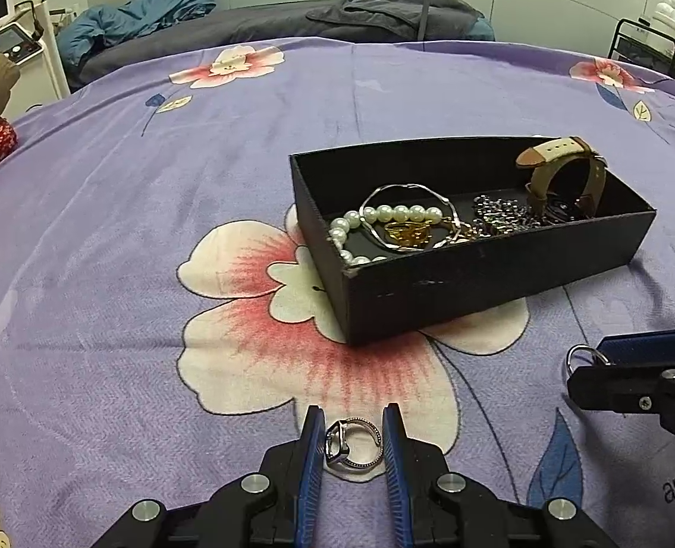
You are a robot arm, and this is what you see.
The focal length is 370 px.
* **deeper object, point (605, 315) vs point (314, 65):** Point (314, 65).
* **lens-to-point (364, 229) distance:** 20.0 centimetres.
* **closer one (point (376, 435), point (407, 114)):** Point (376, 435).
* **point (621, 311) depth value:** 15.8 centimetres.
* **depth at point (511, 428):** 12.2 centimetres.
